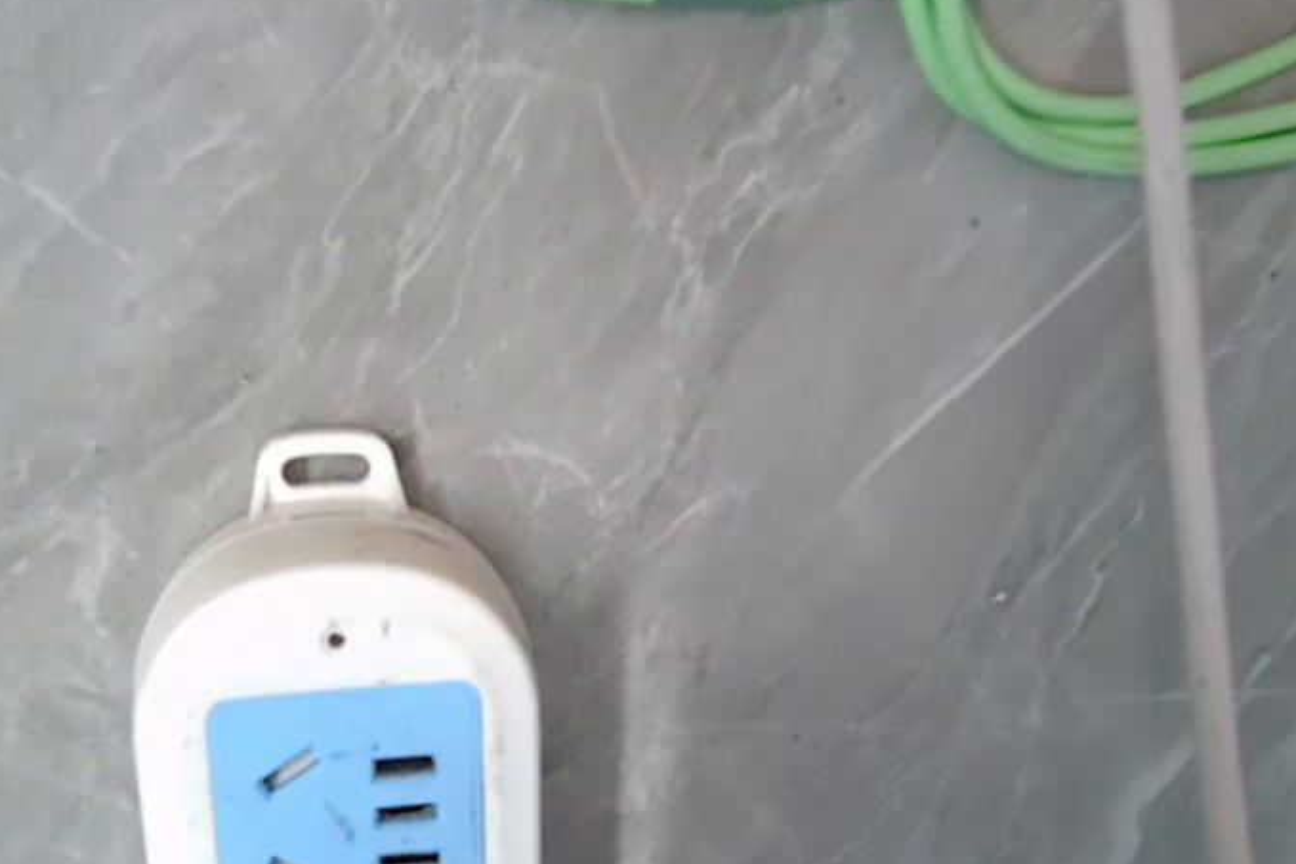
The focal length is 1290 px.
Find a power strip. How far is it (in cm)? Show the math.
Location: (329, 678)
Endpoints: (146, 844), (537, 803)
Apparent size = √((537 − 146)² + (844 − 803)²) = 393 px
True size ≈ 5.0 cm
Distance from the camera = focal length × true size / apparent size = 1290 × 5.0 / 393 = 16.4 cm
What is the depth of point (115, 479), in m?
0.174
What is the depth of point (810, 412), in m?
0.187
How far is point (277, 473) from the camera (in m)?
0.172
